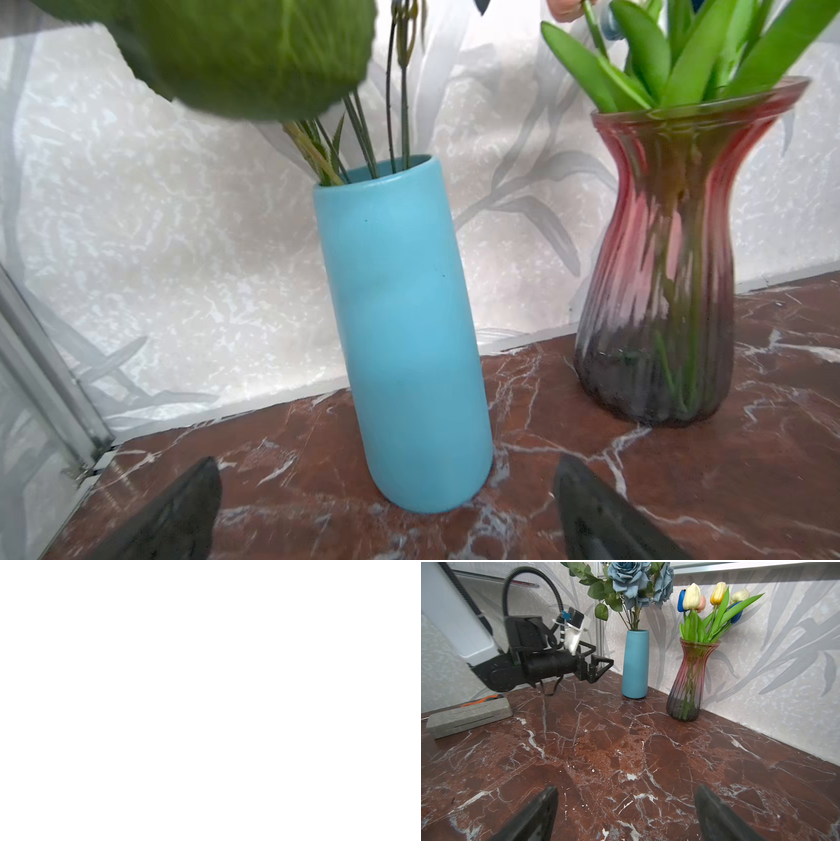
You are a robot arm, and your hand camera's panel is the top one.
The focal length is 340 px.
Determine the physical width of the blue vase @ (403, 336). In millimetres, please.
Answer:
83 millimetres
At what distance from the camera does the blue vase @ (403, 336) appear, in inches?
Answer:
7.5 inches
